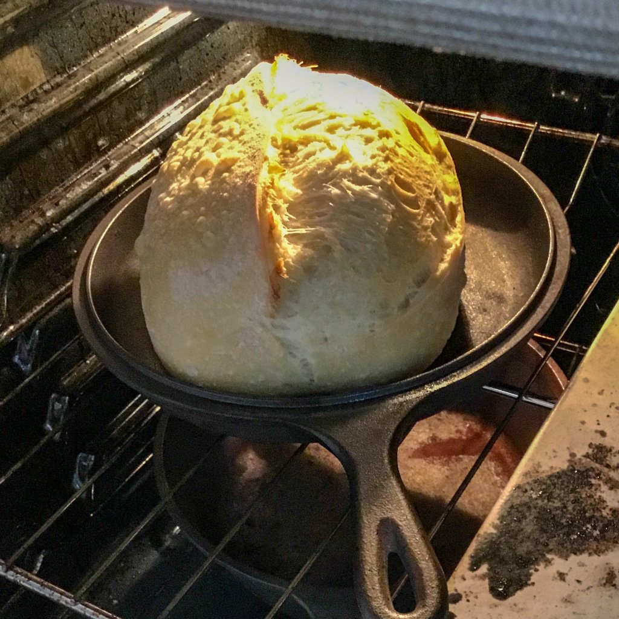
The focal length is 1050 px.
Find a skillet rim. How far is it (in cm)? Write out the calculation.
Location: (314, 399)
Edge pixels: (99, 355), (563, 277)
Size in pixels = sqrt((563 - 99)^2 + (355 - 277)^2) = 471 px
Physical size ≈ 25.0 cm
Distance from the camera = focal length * physical size / size in pixels = 1050 * 25.0 / 471 = 55.7 cm
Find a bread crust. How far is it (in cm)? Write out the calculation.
Location: (302, 238)
Edge pixels: (176, 375), (416, 114)
Size in pixels = sqrt((416 - 176)^2 + (375 - 114)^2) = 355 px
Physical size ≈ 18.8 cm
Distance from the camera = focal length * physical size / size in pixels = 1050 * 18.8 / 355 = 55.6 cm
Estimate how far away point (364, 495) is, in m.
0.483
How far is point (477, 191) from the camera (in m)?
0.705
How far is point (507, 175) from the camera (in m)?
0.686
